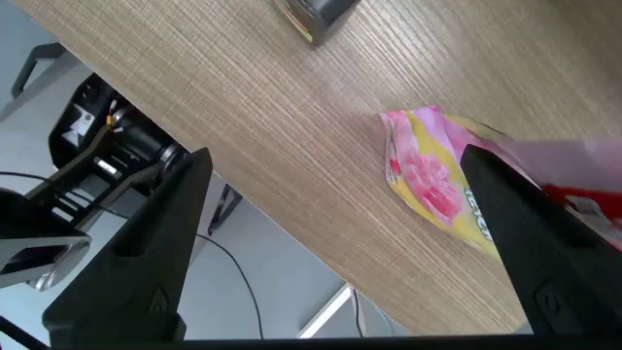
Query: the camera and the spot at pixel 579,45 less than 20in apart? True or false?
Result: True.
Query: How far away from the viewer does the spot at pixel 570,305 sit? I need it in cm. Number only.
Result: 6.8
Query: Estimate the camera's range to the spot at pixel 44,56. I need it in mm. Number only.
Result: 915
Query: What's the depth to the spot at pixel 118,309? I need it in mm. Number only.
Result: 61
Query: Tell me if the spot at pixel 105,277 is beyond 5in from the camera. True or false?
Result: False.
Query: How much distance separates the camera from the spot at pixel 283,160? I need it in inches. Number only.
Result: 10.7
